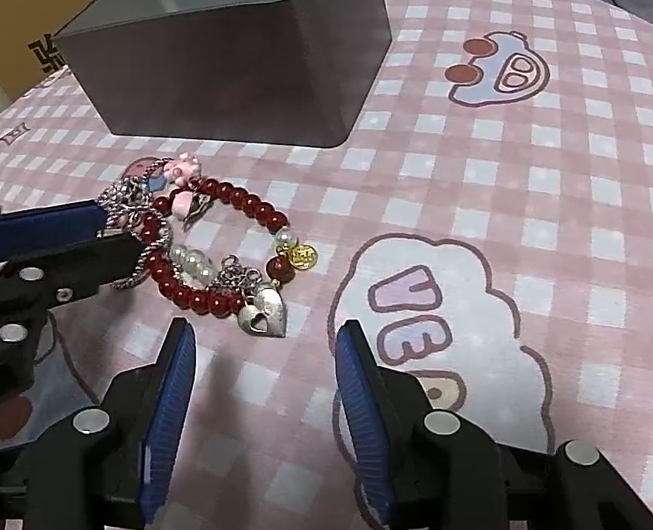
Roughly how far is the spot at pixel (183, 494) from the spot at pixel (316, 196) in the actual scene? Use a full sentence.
The real-world distance between the spot at pixel (183, 494) and the spot at pixel (316, 196) is approximately 113 mm.

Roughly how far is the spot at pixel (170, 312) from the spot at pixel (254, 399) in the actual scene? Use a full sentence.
The real-world distance between the spot at pixel (170, 312) and the spot at pixel (254, 399) is approximately 47 mm.

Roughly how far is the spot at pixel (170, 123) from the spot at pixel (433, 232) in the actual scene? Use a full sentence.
The real-world distance between the spot at pixel (170, 123) and the spot at pixel (433, 232) is approximately 136 mm.

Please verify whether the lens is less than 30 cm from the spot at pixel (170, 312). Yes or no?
yes

